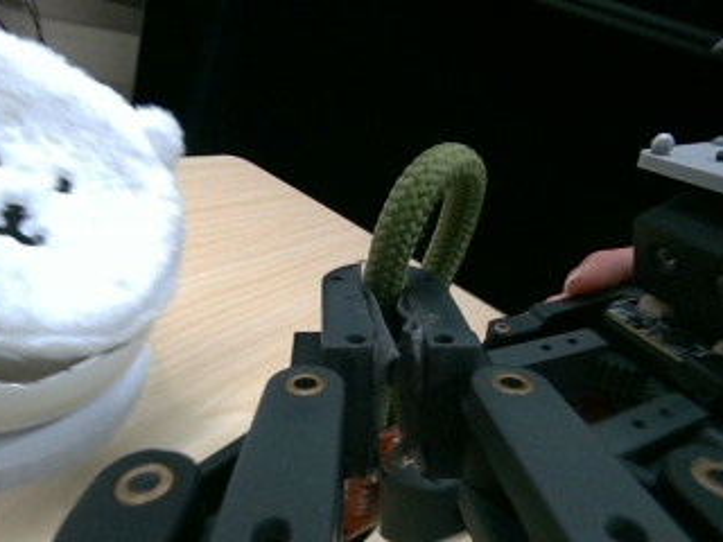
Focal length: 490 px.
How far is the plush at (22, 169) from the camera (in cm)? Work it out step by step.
True span ≈ 13.1 cm
Endpoints: (22, 39), (22, 360)
Span in pixels = 360 - 39 = 321 px
Distance from the camera = focal length * true span / span in pixels = 490 * 13.1 / 321 = 20.0 cm
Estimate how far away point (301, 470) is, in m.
0.055
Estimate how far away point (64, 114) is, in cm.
21.0
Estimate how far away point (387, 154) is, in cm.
108.9
